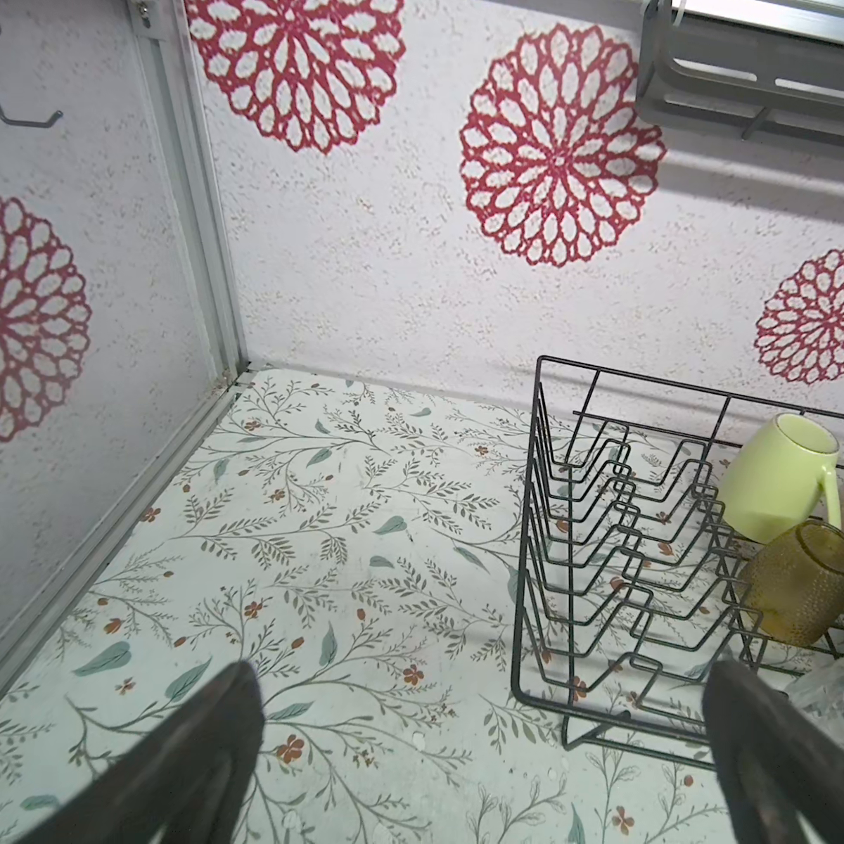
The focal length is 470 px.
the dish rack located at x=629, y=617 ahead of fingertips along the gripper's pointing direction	24.1 centimetres
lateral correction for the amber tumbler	right: 25.1 centimetres
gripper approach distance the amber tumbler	21.5 centimetres
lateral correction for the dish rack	right: 13.0 centimetres
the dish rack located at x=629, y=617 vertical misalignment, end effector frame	down: 25.2 centimetres
